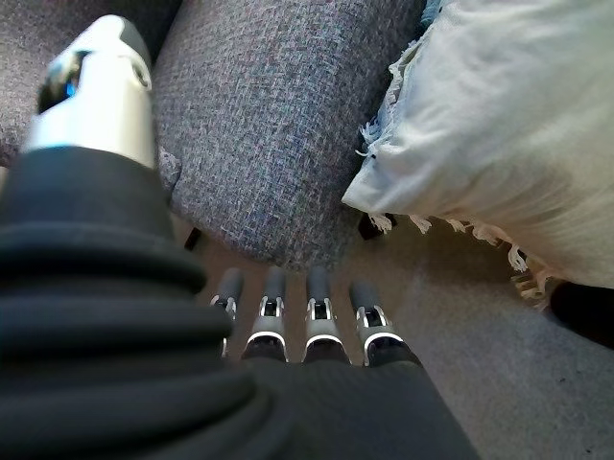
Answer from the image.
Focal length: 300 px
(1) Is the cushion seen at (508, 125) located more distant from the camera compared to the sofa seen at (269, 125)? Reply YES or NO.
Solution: NO.
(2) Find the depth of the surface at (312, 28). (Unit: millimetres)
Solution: Close to 294 mm.
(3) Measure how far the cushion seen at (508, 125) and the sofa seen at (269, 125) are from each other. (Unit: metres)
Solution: About 0.198 m, straight-line.
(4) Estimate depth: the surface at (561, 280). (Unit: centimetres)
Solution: The depth is 39.8 cm.
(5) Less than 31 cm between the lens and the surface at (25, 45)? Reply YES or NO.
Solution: NO.
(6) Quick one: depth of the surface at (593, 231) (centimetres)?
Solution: It's 28.6 cm away.
